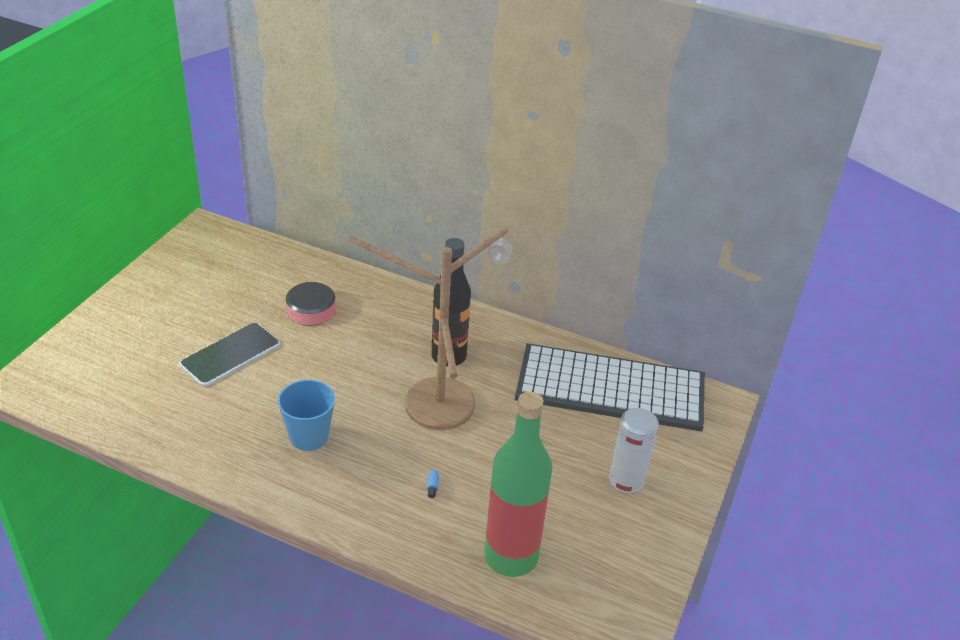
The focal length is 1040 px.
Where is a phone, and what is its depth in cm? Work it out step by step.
Location: (229, 354)
Opposite edges: (189, 375), (270, 333)
Size in the image = √((270 - 189)² + (375 - 333)²) = 91 px
True size ≈ 15.3 cm
Depth = focal length · true size / size in the image = 1040 · 15.3 / 91 = 174.9 cm
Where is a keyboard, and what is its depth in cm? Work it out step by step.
Location: (613, 385)
Opposite edges: (520, 371), (703, 401)
Size in the image = √((703 - 520)² + (401 - 371)²) = 185 px
True size ≈ 29.9 cm
Depth = focal length · true size / size in the image = 1040 · 29.9 / 185 = 168.1 cm
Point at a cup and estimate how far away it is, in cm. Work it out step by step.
Location: (307, 406)
Opposite edges: (306, 380), (306, 450)
Size in the image = 450 - 380 = 70 px
True size ≈ 10.5 cm
Depth = focal length · true size / size in the image = 1040 · 10.5 / 70 = 156.0 cm
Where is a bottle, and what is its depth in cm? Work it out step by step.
Location: (519, 494)
Opposite edges: (491, 480), (548, 488)
Size in the image = √((548 - 491)² + (488 - 480)²) = 58 px
True size ≈ 7.2 cm
Depth = focal length · true size / size in the image = 1040 · 7.2 / 58 = 129.1 cm
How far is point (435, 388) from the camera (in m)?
1.67
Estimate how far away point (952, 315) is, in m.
3.23
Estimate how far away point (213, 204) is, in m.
3.46
